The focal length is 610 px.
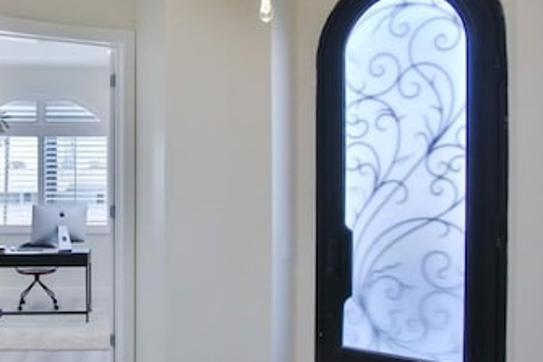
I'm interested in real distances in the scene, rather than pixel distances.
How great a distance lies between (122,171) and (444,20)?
2163 mm

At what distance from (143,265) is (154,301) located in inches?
11.9

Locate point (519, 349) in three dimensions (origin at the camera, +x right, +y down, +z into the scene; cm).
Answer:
(108, 75, 297)

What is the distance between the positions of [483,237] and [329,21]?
4.82ft

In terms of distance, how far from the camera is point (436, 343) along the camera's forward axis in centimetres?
350

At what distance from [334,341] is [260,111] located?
4.69 feet

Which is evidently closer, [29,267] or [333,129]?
[333,129]

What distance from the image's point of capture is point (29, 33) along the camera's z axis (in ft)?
11.8

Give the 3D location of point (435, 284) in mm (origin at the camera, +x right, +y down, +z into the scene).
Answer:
(859, 554, 3492)

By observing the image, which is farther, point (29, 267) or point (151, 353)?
point (29, 267)

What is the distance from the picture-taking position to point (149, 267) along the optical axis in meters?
3.79

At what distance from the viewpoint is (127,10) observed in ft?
13.1

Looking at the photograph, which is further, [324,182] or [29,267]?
[29,267]

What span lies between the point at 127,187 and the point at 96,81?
3.95 meters

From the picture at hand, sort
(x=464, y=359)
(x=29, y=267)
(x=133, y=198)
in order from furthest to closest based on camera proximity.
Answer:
(x=29, y=267)
(x=133, y=198)
(x=464, y=359)

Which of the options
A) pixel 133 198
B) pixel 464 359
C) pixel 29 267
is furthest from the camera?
pixel 29 267

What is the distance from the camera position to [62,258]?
5.87 metres

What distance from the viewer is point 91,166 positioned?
297 inches

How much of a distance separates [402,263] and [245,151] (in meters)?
1.07

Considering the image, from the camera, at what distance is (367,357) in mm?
3655

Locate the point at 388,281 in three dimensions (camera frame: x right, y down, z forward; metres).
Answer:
(0.64, 0.56, 3.60)

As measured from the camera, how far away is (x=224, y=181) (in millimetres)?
3545

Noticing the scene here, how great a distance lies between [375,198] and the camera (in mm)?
3627
